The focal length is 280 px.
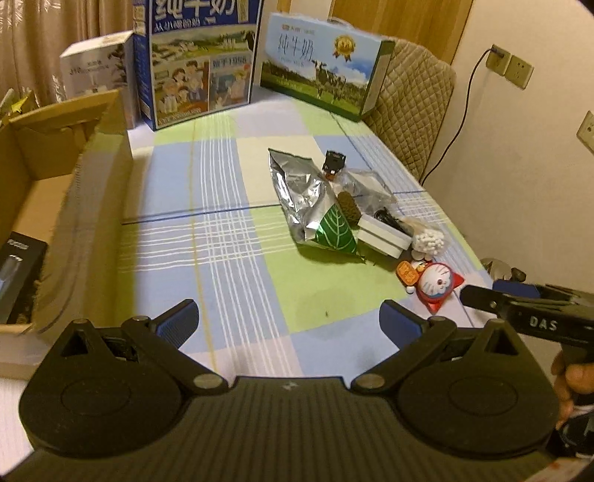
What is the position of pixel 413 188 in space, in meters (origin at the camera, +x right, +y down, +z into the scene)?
(0.212, -0.080, 0.440)

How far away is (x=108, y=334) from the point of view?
7.7cm

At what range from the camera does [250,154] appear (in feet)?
1.40

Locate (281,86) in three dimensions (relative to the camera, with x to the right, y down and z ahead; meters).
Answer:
(-0.021, -0.355, 0.596)

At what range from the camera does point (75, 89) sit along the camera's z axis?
32.5cm

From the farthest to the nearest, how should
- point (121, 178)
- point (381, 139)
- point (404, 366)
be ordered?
point (381, 139), point (121, 178), point (404, 366)

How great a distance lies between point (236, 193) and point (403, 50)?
664 millimetres

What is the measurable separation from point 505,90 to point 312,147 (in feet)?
2.23

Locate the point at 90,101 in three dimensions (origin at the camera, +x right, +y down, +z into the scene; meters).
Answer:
(-0.268, -0.180, 0.267)

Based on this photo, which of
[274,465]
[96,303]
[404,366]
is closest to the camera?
[274,465]

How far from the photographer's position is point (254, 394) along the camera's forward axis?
55 mm

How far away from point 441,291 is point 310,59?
522 millimetres

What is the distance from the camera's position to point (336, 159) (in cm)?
41.8

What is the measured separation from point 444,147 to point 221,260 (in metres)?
0.92

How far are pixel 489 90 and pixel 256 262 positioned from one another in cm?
88.0

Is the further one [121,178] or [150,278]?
[121,178]

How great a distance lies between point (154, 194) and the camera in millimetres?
339

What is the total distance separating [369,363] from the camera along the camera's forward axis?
0.24 m

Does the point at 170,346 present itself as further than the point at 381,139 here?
No

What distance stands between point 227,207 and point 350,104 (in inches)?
14.76

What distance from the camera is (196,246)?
0.985ft

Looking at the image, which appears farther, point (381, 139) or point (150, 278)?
point (381, 139)

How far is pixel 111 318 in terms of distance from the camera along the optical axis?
21.6cm
